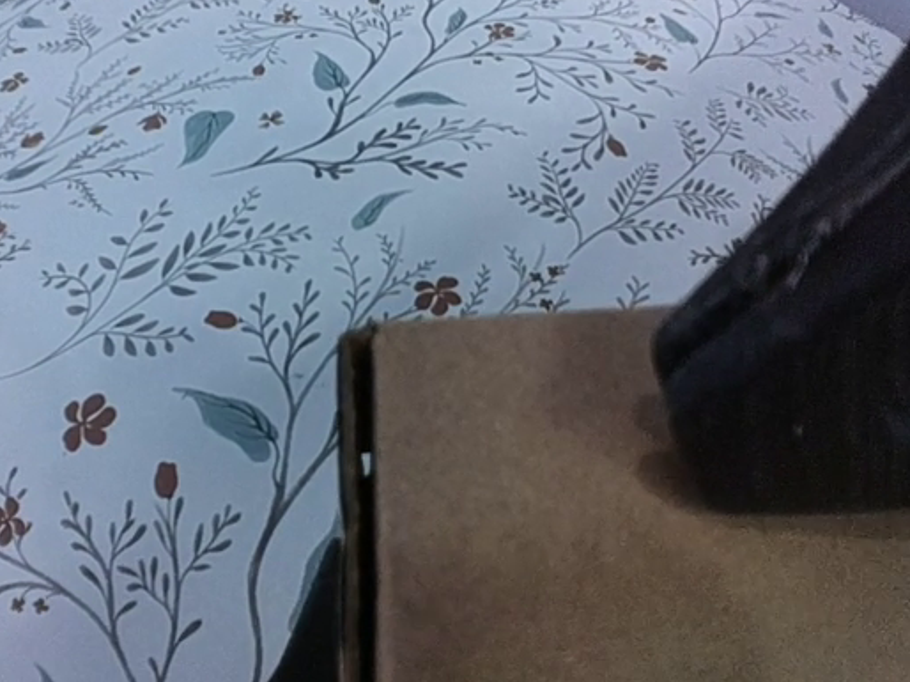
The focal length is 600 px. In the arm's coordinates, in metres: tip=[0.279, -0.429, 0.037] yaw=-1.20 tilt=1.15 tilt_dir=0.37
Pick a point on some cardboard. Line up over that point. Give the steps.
Cardboard: pixel (533, 546)
Going straight down, the gripper lands at: (375, 567)
Gap right in the image ~ 0.014 m
Gap up in the image ~ -0.009 m, ignoring height (the point only appears above the landing spot because of the viewpoint)
Image right, in the arm's axes = (cos(yaw), sin(yaw)) = (cos(-1.20), sin(-1.20)) = (0.362, -0.932)
Image up, in the arm's axes = (-sin(yaw), cos(yaw)) = (0.932, 0.362)
Move = gap right * image right + gap up * image up = 0.014 * (0.362, -0.932) + (-0.009) * (0.932, 0.362) = (-0.003, -0.016) m
Goal = tip + move = (0.279, -0.429) + (-0.003, -0.016) = (0.276, -0.445) m
Length of the move = sqrt((-0.003)**2 + (-0.016)**2) = 0.016 m
Already lined up (within 0.02 m)? 0.016 < 0.02, so yes
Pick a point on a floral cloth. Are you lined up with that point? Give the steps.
Floral cloth: pixel (275, 108)
Going straight down, the gripper lands at: (375, 567)
Gap right in the image ~ -0.040 m
Gap up in the image ~ 0.176 m
Image right, in the arm's axes = (cos(yaw), sin(yaw)) = (cos(-1.20), sin(-1.20)) = (0.362, -0.932)
Image up, in the arm's axes = (-sin(yaw), cos(yaw)) = (0.932, 0.362)
Move = gap right * image right + gap up * image up = -0.040 * (0.362, -0.932) + 0.176 * (0.932, 0.362) = (0.150, 0.101) m
Goal = tip + move = (0.279, -0.429) + (0.150, 0.101) = (0.429, -0.328) m
Length of the move = sqrt(0.150**2 + 0.101**2) = 0.181 m
Lined up (within 0.02 m)? 0.181 >= 0.02, so no
